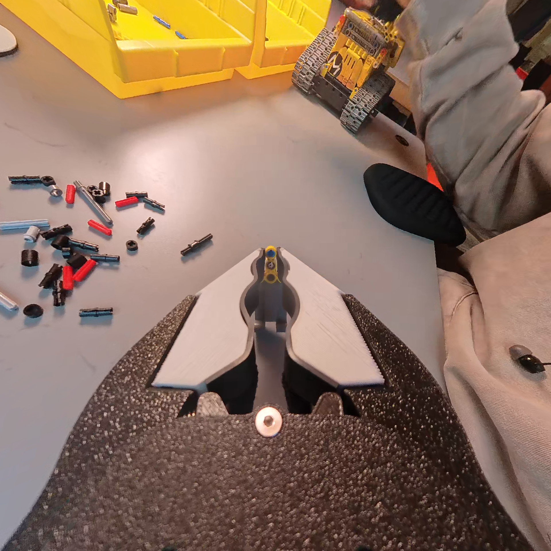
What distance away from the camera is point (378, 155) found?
416 mm

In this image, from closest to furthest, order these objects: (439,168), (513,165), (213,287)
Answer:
1. (213,287)
2. (513,165)
3. (439,168)

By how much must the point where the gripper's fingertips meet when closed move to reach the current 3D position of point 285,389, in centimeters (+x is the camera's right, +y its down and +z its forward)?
(0.7, 9.5, 1.2)

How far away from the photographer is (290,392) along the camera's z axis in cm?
16.4

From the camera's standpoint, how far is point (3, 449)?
10.5 cm

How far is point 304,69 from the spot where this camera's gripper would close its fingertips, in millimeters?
415

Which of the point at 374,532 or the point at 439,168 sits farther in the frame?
the point at 439,168

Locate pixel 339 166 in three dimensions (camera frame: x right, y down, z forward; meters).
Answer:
(0.097, -0.163, 0.347)

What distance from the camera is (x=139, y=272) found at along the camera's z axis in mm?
166

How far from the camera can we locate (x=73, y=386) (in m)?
0.12

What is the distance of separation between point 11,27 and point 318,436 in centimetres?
43.5

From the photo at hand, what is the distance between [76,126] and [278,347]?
26.1 centimetres

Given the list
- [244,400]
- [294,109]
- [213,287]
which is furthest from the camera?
[294,109]

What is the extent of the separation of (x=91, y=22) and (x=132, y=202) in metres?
0.15

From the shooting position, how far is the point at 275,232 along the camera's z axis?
234 millimetres

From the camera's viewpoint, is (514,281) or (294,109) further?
(294,109)

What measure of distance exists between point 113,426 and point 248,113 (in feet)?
1.23

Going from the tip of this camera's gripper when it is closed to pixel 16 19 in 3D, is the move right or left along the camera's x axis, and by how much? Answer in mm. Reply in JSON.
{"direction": "left", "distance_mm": 270}

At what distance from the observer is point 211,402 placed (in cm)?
5.9

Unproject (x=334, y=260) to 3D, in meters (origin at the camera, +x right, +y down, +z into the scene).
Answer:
(0.063, -0.016, 0.246)

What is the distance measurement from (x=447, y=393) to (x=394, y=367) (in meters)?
0.21

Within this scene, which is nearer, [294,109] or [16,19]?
[16,19]

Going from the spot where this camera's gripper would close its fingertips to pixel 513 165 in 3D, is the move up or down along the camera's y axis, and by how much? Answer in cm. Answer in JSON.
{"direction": "up", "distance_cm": 12.9}

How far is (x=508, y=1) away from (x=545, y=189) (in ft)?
20.68

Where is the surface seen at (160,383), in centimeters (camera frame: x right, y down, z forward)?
(-3.2, 3.0, 6.4)

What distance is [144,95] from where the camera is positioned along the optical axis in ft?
0.85

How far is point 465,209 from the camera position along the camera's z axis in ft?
1.19
